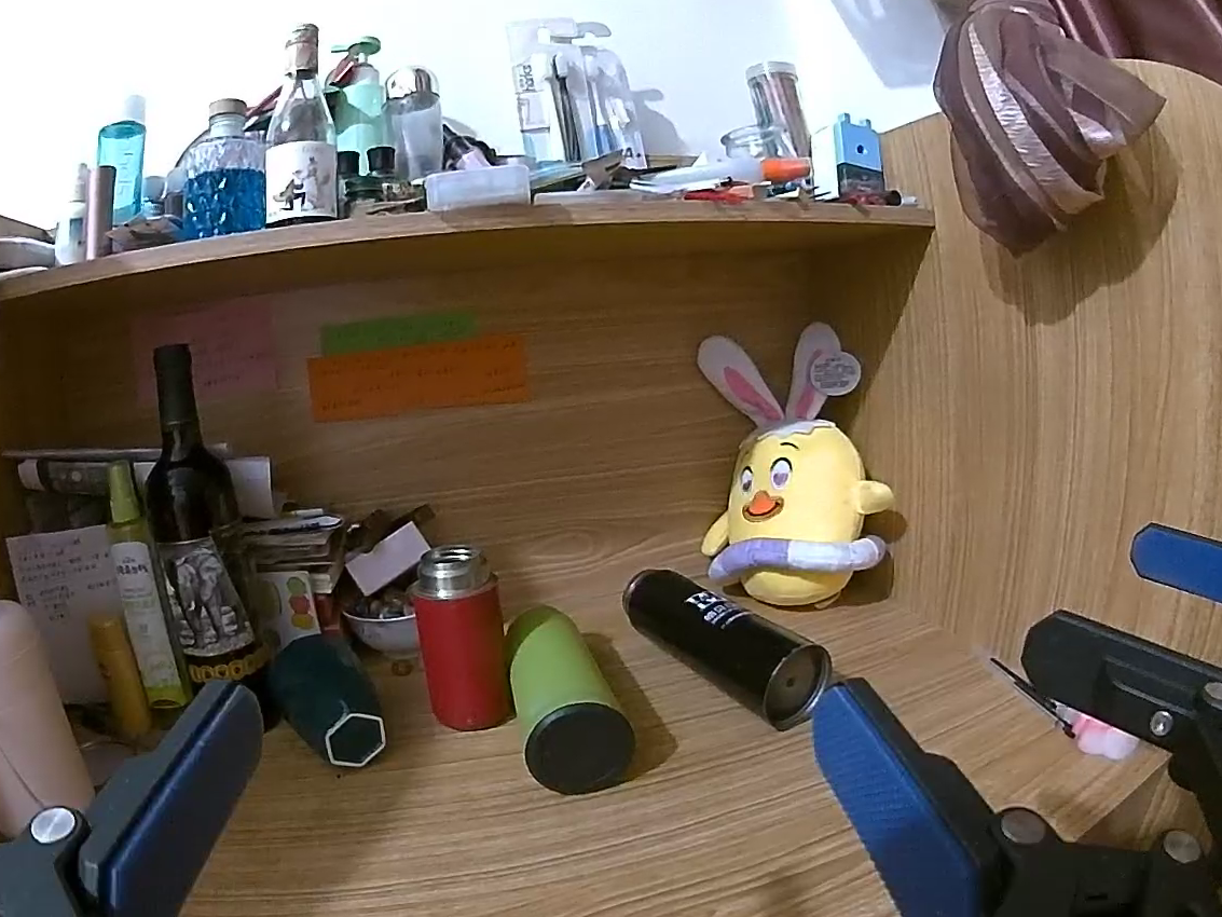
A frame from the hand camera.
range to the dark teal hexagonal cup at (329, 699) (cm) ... 41
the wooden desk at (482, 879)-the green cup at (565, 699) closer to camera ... wooden desk
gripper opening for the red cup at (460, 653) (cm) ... 6
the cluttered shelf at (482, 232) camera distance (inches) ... 16
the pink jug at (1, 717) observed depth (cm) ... 28
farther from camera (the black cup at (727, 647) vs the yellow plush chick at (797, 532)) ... yellow plush chick
